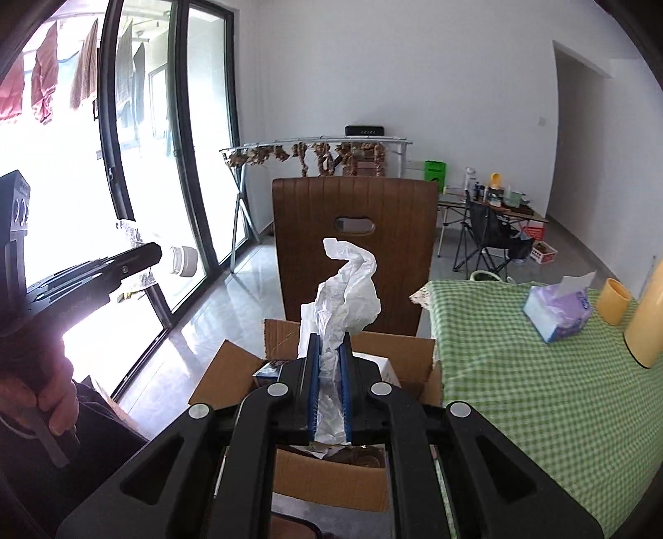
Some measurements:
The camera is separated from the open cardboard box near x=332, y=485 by 10.8 inches.
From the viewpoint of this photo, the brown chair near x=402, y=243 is 22.5 inches away.
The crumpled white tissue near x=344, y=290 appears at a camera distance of 5.5 inches.
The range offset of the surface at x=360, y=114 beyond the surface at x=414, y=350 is 60.5 inches.
